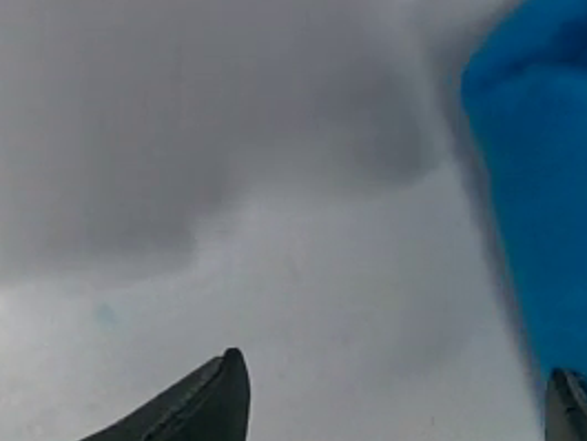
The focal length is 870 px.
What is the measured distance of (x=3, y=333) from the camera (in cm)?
17.2

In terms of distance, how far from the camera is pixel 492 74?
0.532 ft

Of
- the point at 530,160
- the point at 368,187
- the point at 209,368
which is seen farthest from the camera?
the point at 368,187

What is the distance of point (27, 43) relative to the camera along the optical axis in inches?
5.94

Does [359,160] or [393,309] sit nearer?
[359,160]

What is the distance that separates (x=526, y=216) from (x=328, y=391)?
0.215 feet

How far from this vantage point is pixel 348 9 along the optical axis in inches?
6.44

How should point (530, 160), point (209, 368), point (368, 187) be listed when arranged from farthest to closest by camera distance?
point (368, 187) → point (530, 160) → point (209, 368)

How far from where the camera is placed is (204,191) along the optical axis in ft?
0.56

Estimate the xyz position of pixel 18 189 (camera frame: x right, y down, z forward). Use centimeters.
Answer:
(-4.7, -0.5, 16.1)

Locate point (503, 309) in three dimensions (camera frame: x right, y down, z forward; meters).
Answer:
(0.052, 0.022, 0.209)

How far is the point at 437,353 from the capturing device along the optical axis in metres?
0.21

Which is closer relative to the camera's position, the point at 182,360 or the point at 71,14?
the point at 71,14

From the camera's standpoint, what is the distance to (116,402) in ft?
0.61

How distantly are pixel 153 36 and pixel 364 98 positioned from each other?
0.04 metres

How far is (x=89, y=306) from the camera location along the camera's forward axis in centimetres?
17.5

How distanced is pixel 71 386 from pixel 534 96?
0.354 ft

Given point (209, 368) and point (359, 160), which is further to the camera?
point (359, 160)

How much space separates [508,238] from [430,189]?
0.070 feet

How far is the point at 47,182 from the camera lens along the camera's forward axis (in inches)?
6.38

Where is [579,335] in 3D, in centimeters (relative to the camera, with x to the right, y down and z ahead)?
(6.3, 2.5, 18.3)

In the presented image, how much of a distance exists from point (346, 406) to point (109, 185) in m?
0.08

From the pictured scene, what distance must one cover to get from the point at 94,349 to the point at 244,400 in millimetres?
44
